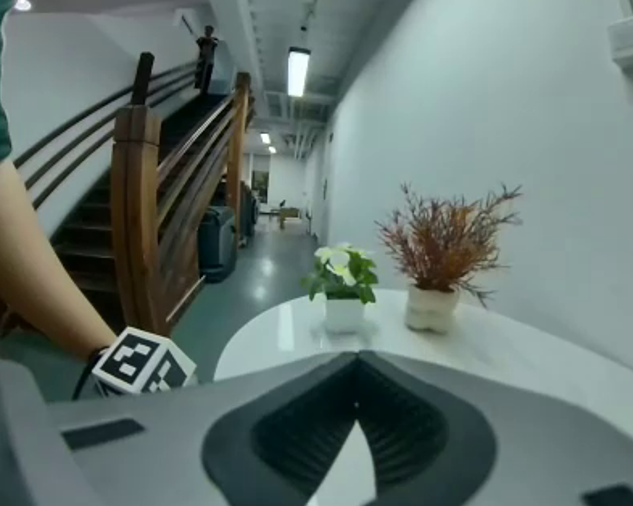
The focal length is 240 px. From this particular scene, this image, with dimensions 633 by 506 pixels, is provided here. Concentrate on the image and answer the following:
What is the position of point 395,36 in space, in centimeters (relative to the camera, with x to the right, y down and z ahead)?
(45.9, -140.1, 116.5)

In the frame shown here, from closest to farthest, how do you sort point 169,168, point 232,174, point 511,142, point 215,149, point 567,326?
1. point 567,326
2. point 511,142
3. point 169,168
4. point 215,149
5. point 232,174

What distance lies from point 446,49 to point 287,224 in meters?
4.381

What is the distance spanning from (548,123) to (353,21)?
2263 millimetres

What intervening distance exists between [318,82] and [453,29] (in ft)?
9.884

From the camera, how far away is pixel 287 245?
405.3 centimetres

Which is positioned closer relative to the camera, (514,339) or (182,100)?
(514,339)

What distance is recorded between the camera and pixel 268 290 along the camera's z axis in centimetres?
239.2

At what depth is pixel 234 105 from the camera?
2.605 m

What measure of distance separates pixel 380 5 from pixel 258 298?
2767 mm

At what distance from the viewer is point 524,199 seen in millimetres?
447

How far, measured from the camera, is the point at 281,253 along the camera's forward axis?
361.8cm

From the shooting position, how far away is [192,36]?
3.368 m

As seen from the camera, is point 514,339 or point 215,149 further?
point 215,149

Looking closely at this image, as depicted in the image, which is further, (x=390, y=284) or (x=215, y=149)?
(x=215, y=149)

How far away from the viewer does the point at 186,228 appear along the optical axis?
187.9 centimetres

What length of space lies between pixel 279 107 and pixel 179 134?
1.686 m

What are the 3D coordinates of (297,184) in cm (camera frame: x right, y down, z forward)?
(-39.3, -131.3, 460.9)

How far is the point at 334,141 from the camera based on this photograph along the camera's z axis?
10.456 ft

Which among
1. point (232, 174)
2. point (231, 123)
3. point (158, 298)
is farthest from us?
point (232, 174)

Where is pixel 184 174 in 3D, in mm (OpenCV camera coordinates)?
(-931, -522, 1580)

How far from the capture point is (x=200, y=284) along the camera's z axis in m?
2.273

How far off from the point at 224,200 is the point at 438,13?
290.6cm
